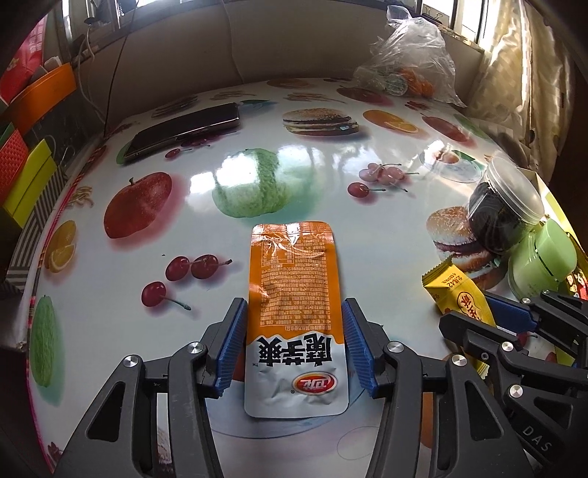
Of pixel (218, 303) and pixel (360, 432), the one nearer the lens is pixel (360, 432).
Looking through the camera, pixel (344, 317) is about 11.3 cm away.
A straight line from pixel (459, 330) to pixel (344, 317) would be 6.9 cm long.
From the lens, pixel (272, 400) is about 9.6 cm away.
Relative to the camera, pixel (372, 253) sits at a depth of 14.4 cm.
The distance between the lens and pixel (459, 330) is 9.5 cm.
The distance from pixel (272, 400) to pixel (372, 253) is 10.8 cm.
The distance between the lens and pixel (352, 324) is 9.6 cm.
